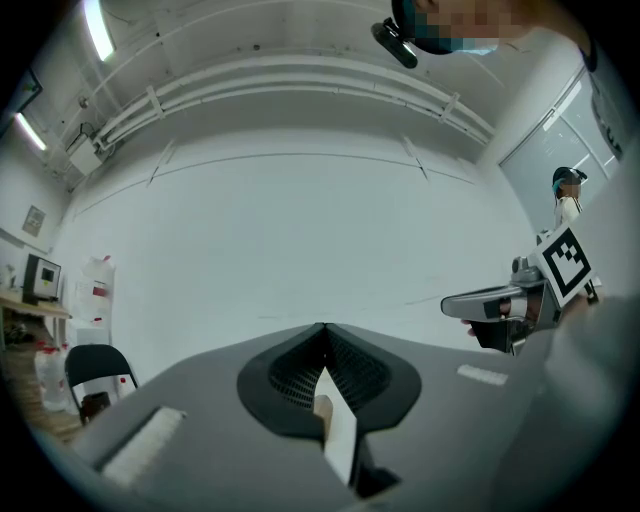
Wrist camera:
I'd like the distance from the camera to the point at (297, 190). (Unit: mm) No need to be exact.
865

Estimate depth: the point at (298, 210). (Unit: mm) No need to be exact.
820

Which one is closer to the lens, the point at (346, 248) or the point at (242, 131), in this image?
point at (346, 248)

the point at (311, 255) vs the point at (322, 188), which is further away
point at (322, 188)

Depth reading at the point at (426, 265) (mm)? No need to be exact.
806

